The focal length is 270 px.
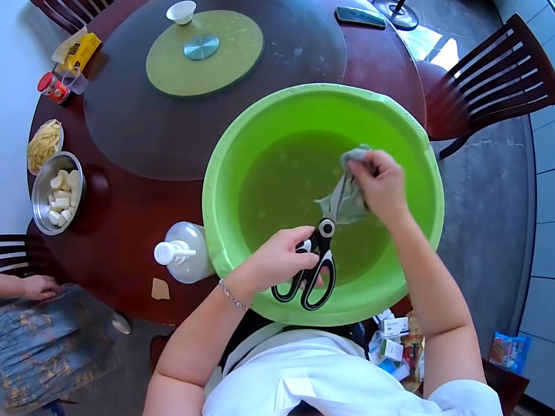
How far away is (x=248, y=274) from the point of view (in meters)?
0.298

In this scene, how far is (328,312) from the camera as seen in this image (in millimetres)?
379

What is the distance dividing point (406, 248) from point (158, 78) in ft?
2.334

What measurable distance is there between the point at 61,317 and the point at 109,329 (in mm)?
344

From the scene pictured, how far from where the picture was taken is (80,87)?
63.2cm

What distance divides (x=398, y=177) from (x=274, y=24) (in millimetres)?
609

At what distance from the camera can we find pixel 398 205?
0.340 metres

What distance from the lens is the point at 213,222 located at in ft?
1.327

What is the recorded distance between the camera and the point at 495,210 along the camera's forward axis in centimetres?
141.1

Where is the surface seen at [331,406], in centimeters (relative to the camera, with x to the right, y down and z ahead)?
(4.4, 16.3, 17.5)

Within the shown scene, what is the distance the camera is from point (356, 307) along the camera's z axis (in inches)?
14.89

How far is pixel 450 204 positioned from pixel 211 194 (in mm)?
1517

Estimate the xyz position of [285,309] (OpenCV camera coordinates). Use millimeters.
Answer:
(11, 150, 380)

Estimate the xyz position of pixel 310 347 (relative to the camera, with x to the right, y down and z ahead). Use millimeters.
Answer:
(47, 199, 347)

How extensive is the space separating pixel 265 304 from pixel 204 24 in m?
0.775

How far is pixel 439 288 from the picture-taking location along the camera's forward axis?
0.304 metres

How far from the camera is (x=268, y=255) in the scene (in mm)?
313
